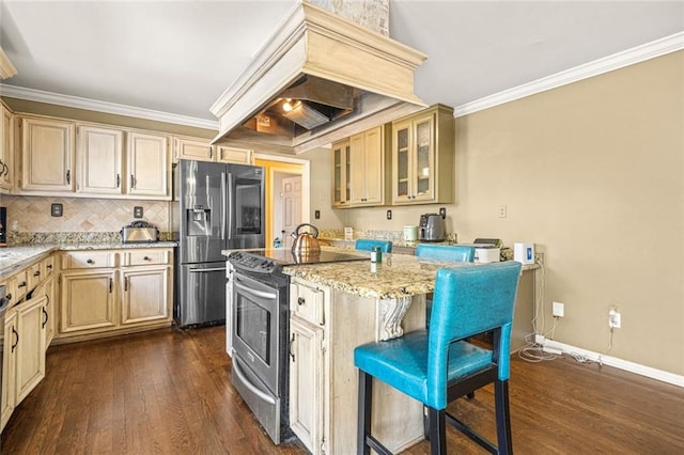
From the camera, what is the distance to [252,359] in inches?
76.2

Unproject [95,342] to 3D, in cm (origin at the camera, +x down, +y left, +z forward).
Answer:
(107, 228, 311)

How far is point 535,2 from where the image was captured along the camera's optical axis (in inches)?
79.4

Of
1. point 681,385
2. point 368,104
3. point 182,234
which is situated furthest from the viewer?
point 182,234

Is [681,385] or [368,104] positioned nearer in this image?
[368,104]

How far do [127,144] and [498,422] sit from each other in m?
3.91

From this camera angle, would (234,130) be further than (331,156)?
No

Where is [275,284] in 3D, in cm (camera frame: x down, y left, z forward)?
(29, 34, 169)

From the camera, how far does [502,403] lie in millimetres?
1322

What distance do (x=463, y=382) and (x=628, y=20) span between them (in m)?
2.56

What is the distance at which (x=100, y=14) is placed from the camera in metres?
2.11

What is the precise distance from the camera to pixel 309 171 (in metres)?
5.00

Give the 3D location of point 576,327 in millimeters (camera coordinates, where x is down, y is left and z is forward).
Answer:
(853, -2002, 2863)

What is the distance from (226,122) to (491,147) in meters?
2.69

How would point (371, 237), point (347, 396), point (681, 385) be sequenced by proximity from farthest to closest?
point (371, 237) → point (681, 385) → point (347, 396)

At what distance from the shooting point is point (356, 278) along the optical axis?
1.32m

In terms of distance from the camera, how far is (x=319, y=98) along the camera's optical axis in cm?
162

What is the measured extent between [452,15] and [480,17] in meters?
0.19

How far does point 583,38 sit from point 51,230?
16.1 ft

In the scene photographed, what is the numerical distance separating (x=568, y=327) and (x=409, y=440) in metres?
2.05

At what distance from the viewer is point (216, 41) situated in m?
2.41

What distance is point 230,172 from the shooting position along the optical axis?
3.67m
